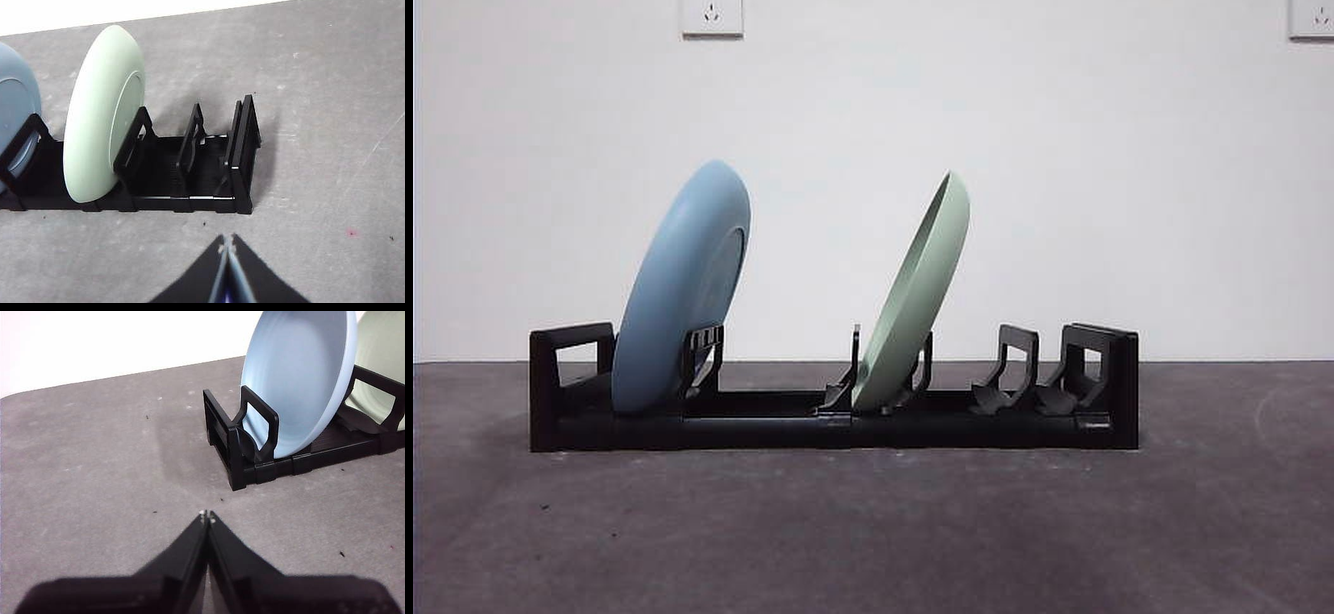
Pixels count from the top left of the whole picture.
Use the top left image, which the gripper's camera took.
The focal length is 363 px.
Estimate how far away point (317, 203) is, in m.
0.404
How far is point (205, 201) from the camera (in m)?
0.418
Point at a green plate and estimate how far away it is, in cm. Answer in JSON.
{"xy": [103, 111], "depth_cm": 33.4}
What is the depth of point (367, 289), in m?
0.332
